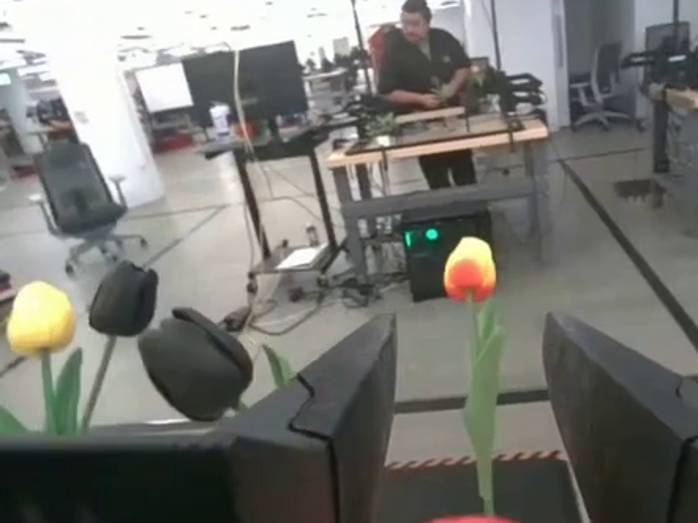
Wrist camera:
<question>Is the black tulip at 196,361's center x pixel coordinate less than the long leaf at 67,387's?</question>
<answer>No</answer>
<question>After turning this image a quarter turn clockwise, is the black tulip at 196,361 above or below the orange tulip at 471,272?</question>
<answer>Above</answer>
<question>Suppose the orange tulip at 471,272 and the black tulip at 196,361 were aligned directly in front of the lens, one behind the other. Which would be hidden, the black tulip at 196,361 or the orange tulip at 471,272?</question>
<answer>The orange tulip</answer>
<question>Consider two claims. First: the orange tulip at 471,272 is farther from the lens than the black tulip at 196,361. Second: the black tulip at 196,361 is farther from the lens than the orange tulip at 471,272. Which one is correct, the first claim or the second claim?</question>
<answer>The first claim</answer>
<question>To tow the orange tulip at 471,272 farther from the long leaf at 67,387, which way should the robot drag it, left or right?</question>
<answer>Right</answer>
